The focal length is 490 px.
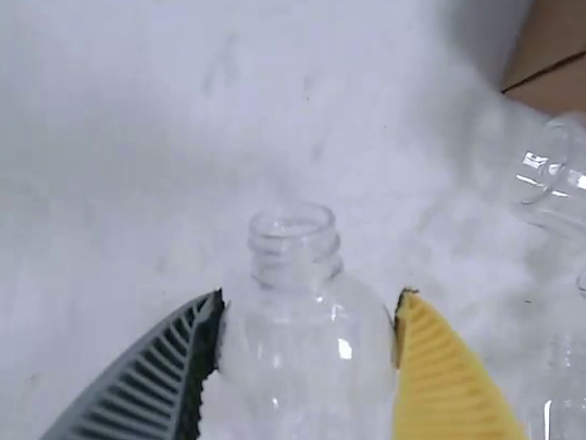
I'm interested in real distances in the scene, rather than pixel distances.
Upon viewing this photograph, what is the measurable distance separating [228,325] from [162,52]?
120 millimetres

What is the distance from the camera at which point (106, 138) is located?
0.19 metres

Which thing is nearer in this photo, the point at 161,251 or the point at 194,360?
the point at 194,360

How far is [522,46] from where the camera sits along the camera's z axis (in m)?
0.20

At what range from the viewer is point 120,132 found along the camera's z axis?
0.621 feet

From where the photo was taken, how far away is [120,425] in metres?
0.08

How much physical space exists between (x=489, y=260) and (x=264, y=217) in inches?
3.60

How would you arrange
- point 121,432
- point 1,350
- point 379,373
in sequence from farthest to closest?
1. point 1,350
2. point 379,373
3. point 121,432

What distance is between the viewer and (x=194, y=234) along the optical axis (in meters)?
0.19

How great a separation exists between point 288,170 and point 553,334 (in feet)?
0.41

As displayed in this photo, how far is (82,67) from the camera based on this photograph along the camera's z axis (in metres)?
0.19

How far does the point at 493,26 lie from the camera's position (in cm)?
20.3

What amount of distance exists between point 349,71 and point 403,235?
68mm

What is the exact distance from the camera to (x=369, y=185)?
19.6 centimetres

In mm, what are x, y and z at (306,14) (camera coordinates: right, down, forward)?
(5, -81, 197)

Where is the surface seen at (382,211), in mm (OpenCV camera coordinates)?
(35, -3, 196)

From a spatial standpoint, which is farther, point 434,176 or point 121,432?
point 434,176
